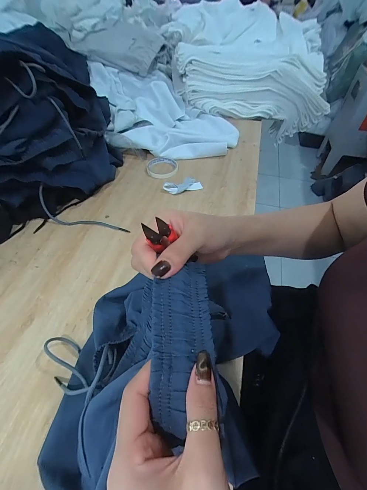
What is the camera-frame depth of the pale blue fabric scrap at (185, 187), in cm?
62.6
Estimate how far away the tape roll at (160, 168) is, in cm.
68.3
